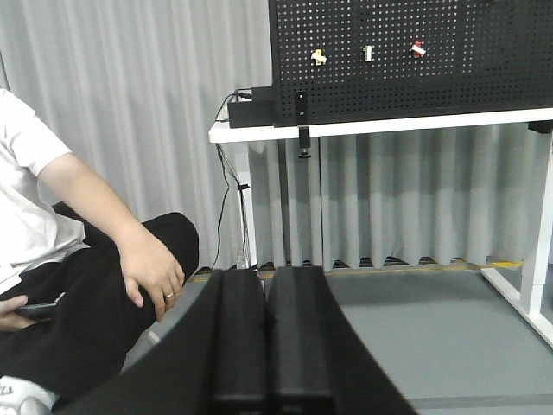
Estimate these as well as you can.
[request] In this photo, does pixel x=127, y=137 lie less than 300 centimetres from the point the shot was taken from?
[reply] yes
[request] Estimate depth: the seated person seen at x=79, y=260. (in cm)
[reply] It's about 87.7 centimetres away.
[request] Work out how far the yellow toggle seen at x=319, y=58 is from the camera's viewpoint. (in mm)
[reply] Around 1082 millimetres.
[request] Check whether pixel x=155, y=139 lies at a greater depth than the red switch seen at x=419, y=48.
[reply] yes
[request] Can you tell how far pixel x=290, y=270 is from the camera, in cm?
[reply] It's about 11.0 centimetres away.
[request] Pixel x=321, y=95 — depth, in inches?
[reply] Approximately 44.1 inches.
